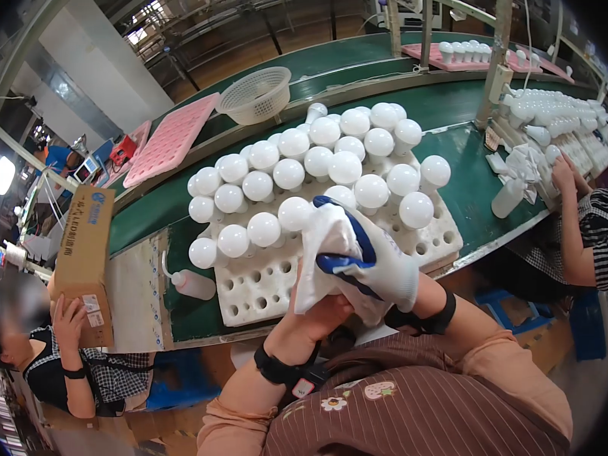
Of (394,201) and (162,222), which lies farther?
(162,222)

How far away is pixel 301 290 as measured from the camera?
0.786 ft

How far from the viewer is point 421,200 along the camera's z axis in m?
0.387

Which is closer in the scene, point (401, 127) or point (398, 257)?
point (398, 257)

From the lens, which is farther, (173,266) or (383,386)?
(173,266)

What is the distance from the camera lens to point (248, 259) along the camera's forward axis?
1.669 ft

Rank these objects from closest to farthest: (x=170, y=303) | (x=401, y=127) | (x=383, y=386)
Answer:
(x=383, y=386), (x=401, y=127), (x=170, y=303)

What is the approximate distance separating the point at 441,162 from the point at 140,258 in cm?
93.7

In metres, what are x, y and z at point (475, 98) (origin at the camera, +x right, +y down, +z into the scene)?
(0.723, -0.545, 0.665)

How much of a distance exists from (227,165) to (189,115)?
67.0cm

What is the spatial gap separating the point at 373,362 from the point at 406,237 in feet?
0.834

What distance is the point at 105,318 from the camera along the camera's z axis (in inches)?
16.73

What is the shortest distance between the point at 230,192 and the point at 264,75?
52.6 cm

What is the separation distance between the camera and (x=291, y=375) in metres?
0.283

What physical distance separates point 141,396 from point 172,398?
37.7 centimetres

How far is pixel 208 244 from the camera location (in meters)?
0.459

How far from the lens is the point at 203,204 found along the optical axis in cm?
50.1

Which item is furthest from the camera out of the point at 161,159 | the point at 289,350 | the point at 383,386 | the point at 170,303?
the point at 161,159

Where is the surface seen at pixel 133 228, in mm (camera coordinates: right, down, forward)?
(-751, -2, 837)

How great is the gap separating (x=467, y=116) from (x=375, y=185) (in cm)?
62.2

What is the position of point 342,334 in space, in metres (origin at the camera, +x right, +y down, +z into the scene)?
(0.157, 0.424, 0.861)

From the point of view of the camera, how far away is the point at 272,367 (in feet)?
0.924

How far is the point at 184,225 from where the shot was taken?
0.689 metres
